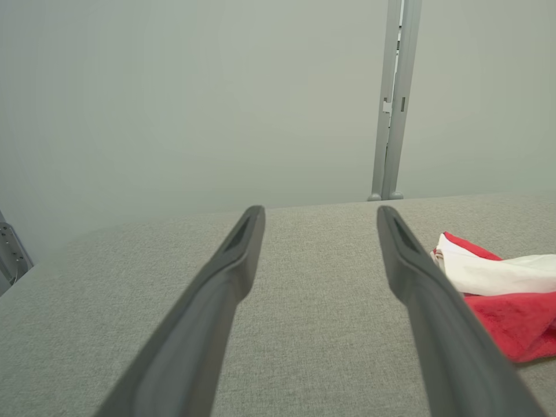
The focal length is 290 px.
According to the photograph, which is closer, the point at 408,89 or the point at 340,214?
the point at 340,214

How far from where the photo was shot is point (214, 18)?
22.68 inches

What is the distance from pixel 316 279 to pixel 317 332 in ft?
0.213

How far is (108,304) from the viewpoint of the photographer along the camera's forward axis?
30.6 cm

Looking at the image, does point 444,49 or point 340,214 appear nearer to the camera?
point 340,214

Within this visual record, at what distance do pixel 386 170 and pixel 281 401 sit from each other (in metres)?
0.668

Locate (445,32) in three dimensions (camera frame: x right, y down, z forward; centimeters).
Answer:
(38.4, -40.6, 59.1)

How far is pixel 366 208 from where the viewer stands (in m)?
0.450

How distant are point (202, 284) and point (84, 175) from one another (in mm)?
796

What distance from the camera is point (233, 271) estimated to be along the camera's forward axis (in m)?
0.079

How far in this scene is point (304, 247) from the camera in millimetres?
357

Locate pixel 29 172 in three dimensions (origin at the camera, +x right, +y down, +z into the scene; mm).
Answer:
(-596, -87, 715)

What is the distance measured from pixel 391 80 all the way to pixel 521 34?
33.4cm

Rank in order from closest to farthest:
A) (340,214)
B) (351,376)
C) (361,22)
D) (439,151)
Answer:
(351,376)
(340,214)
(361,22)
(439,151)

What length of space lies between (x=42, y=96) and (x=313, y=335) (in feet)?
2.474

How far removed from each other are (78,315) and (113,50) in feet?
1.802

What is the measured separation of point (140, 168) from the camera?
722 mm

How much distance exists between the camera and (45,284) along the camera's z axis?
0.356m

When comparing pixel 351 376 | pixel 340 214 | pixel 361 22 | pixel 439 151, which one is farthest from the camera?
pixel 439 151

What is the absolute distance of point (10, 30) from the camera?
574 millimetres

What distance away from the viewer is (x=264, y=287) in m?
0.300

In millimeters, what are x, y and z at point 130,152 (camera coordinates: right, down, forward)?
(-349, -134, 702)

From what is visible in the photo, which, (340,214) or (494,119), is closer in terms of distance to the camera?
(340,214)
